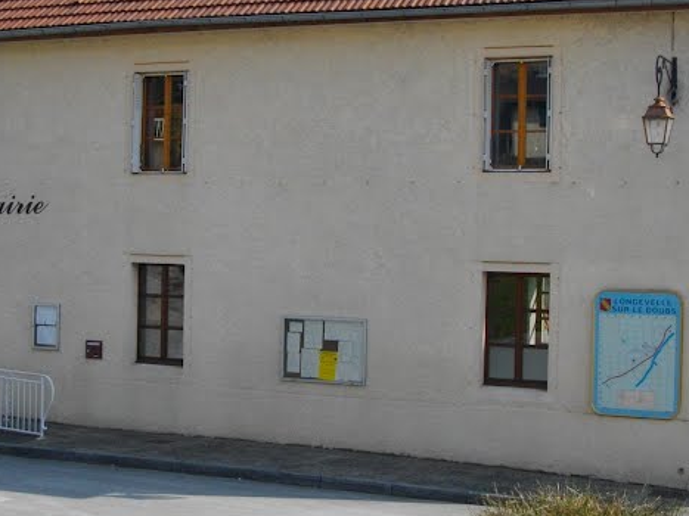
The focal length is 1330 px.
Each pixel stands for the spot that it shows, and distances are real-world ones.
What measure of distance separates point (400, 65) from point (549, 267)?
3151 mm

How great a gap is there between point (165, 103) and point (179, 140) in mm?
553

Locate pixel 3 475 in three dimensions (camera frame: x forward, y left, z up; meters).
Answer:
(15.42, 3.99, -2.55)

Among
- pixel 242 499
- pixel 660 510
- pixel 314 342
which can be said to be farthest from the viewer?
pixel 314 342

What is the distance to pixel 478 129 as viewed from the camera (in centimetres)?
1641

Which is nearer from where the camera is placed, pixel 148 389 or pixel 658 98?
pixel 658 98

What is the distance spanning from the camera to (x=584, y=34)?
15.9 metres

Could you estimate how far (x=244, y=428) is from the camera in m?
17.6

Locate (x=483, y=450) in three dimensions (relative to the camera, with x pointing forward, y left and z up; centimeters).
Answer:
(1635, -167, -233)

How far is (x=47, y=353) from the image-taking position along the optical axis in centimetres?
1884

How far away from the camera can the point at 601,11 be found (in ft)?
51.5

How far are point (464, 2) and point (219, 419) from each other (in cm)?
631

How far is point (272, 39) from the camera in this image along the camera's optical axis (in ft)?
57.2

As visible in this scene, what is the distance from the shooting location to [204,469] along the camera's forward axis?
1574cm

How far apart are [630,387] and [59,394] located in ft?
26.3

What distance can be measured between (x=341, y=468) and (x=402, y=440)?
1.24 meters

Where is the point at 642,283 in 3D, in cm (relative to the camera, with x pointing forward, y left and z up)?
(1563, -342, -29)

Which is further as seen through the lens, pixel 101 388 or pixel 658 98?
pixel 101 388

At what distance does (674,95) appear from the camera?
609 inches

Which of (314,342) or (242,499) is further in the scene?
(314,342)

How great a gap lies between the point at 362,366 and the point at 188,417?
2682 mm

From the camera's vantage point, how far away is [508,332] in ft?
54.0

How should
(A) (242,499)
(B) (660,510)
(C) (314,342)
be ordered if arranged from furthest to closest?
(C) (314,342)
(A) (242,499)
(B) (660,510)
